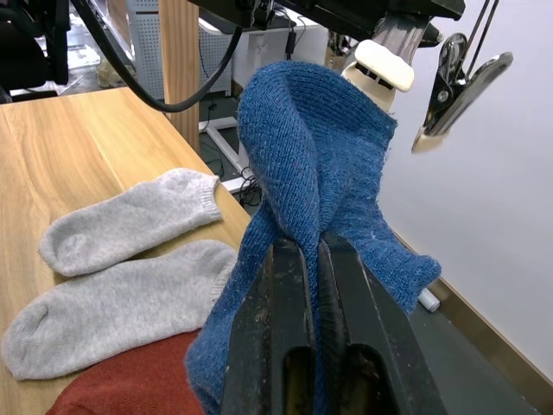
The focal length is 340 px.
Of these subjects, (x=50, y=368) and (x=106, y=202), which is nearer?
(x=50, y=368)

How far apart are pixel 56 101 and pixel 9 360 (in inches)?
15.98

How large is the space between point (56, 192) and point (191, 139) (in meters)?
0.223

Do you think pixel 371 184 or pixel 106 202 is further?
pixel 106 202

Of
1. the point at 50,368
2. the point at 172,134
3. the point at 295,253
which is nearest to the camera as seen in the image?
the point at 295,253

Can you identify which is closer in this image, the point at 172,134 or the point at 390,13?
the point at 390,13

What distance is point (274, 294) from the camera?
69mm

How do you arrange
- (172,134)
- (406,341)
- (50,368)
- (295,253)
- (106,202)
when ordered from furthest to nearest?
(172,134) → (106,202) → (50,368) → (295,253) → (406,341)

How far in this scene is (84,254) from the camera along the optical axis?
0.982 ft

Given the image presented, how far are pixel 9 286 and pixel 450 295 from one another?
1143mm

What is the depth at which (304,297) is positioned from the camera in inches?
2.68

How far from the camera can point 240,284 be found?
104mm

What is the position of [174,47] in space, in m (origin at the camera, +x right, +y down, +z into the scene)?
(-0.135, -0.205, 0.436)

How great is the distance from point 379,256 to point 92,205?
320 mm

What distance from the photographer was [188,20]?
1.379 feet

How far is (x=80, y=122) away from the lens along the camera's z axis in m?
0.473

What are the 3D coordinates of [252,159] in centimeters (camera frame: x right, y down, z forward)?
(-0.7, -1.4, 10.1)

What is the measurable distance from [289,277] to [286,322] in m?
0.013

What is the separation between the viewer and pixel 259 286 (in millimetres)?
74

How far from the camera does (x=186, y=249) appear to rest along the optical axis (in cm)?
33.7

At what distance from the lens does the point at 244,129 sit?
0.330 feet

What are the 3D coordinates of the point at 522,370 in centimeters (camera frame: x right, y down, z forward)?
(69.1, 46.5, 94.4)
